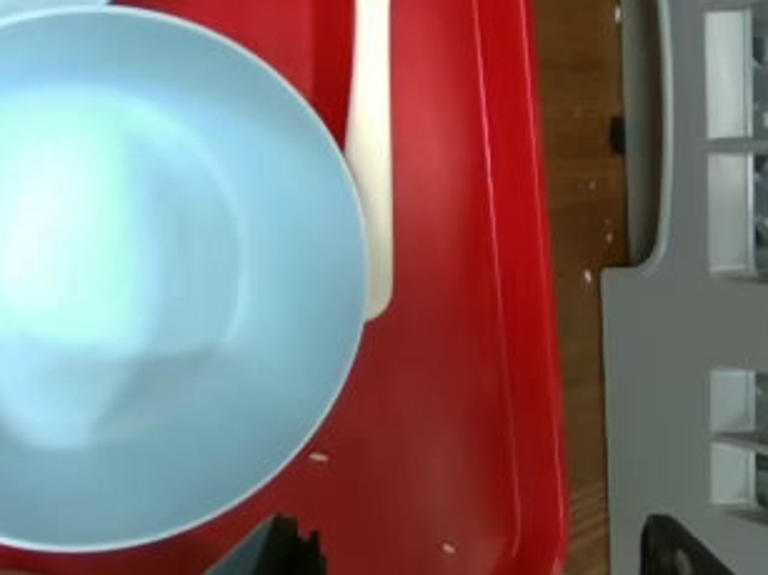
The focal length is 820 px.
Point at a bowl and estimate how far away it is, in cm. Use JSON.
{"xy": [78, 281], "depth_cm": 21.1}
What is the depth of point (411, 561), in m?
0.294
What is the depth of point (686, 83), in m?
0.308
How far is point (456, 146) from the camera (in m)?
0.291
